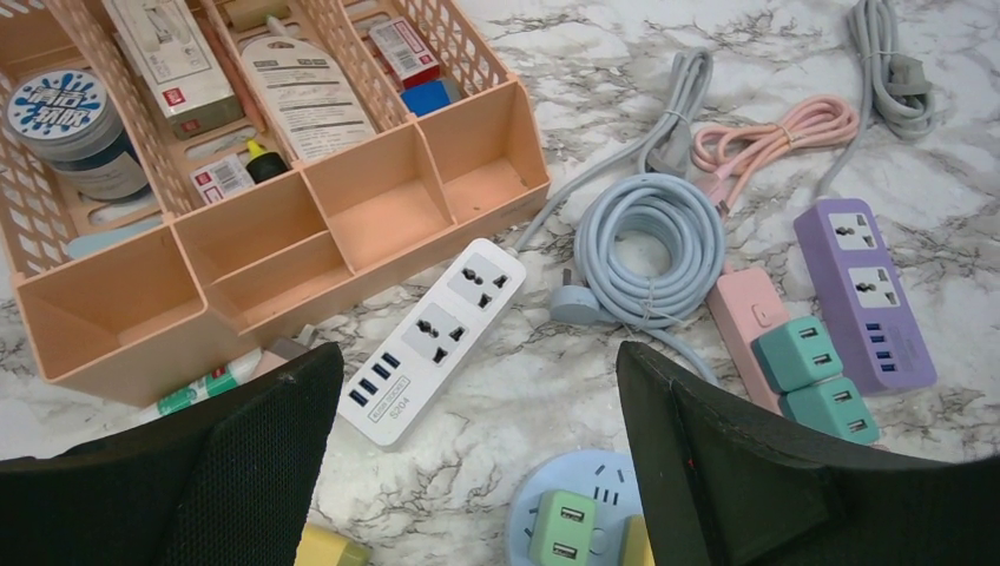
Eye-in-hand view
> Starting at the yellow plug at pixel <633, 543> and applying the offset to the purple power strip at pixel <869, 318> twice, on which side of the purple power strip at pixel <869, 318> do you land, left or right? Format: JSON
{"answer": "right"}
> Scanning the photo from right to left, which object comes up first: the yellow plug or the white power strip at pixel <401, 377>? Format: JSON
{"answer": "the yellow plug"}
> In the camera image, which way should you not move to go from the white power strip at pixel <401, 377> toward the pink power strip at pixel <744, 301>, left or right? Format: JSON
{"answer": "left"}
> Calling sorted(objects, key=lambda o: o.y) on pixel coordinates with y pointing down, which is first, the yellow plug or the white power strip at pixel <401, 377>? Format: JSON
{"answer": "the white power strip"}
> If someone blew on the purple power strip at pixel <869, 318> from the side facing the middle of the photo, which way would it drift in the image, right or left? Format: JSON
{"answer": "right"}
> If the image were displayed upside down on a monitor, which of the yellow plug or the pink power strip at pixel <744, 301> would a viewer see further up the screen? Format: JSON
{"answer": "the yellow plug"}
